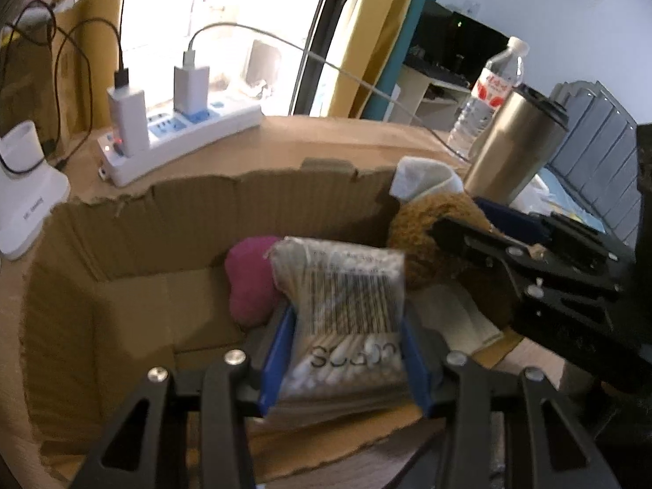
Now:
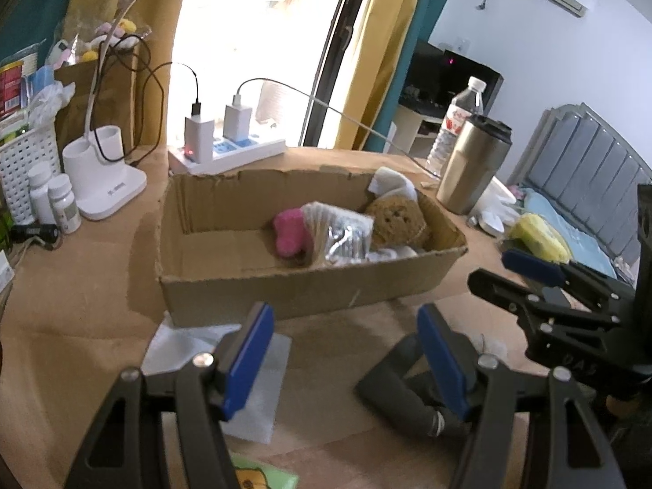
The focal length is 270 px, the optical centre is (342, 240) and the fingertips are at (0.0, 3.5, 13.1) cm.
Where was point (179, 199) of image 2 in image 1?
[72, 237]
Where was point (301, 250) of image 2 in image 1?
[270, 316]
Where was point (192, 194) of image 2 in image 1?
[88, 228]
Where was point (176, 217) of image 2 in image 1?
[74, 260]
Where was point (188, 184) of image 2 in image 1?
[78, 215]
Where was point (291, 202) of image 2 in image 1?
[253, 225]
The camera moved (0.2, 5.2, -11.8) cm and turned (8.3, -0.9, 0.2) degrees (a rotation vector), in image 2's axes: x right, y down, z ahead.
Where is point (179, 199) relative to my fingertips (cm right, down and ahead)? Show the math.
In image 1: (72, 237)
Lens distortion: too large to triangulate
Depth ~ 21.3 cm
Right of the camera ~ -14.9 cm
Down from the camera ~ -3.7 cm
From the fingertips = (right, down, depth) - fingertips = (-14.9, -3.7, 21.3) - (0.0, 3.5, 13.1) = (-14.9, -7.2, 8.2) cm
Between the fingers? no
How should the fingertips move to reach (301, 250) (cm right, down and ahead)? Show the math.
In image 1: (270, 316)
Lens distortion: small
Without the rotation = (270, 316) rotated by (-8.3, 0.9, -0.2) degrees = (271, 360)
Disparity in y = 360 - 250 = 110 px
Pixels from centre = 360 - 240 = 120 px
Depth = (focal length * move down - pixels from centre * move ahead) / disparity = (270 * 5.2 - 120 * (-11.8)) / 110 = (1404 - (-1416)) / 110 = 2820 / 110 = 25.6 cm
Right of the camera = (x - centre x) * depth / focal length = (301 - 342) * 25.6 / 270 = -3.9 cm
Down from the camera = (y - centre y) * depth / focal length = (250 - 240) * 25.6 / 270 = 0.9 cm
From the fingertips = (right, down, depth) - fingertips = (-3.9, 0.9, 25.6) - (0.0, 3.5, 13.1) = (-3.9, -2.6, 12.5) cm
Between the fingers? no
